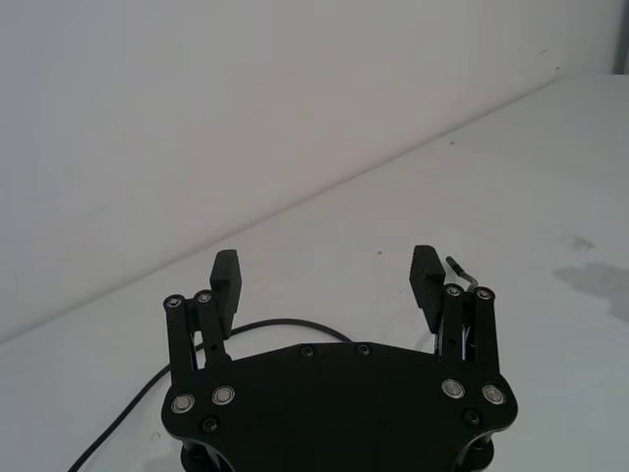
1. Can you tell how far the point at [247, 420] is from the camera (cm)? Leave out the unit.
10.1
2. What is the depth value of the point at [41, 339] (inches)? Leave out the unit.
17.0
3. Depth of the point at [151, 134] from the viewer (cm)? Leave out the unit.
41.3
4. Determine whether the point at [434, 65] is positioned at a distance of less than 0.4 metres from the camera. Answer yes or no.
no
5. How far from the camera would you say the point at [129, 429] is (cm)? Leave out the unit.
33.2
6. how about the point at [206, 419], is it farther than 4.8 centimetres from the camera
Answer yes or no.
yes
